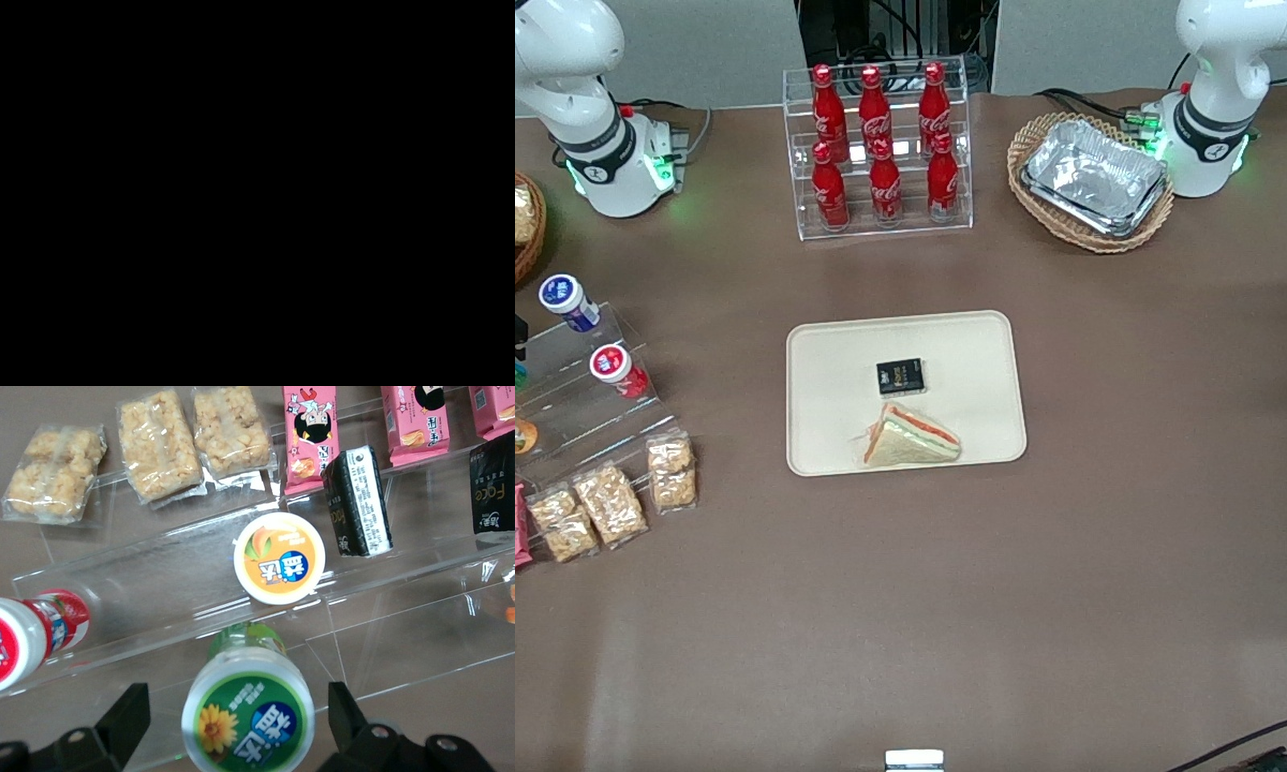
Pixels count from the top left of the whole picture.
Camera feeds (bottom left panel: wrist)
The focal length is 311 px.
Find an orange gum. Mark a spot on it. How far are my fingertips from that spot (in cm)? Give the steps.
Where the fingertips would meet: at (241, 685), depth ≈ 15.5 cm
Orange gum: at (279, 559), depth ≈ 18.2 cm
Ahead = object depth - fingertip depth = 18.2 - 15.5 = 2.7 cm
Right of the fingertips ≈ 2.1 cm
Down from the fingertips ≈ -6.5 cm
Total distance = √(ahead² + right² + down²) = √(2.7² + 2.1² + (-6.5)²) = 7.3 cm
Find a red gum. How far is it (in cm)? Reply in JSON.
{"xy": [32, 631], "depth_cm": 18.3}
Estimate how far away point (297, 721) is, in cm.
12.4
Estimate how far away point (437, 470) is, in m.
0.351
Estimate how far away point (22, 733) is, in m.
0.346
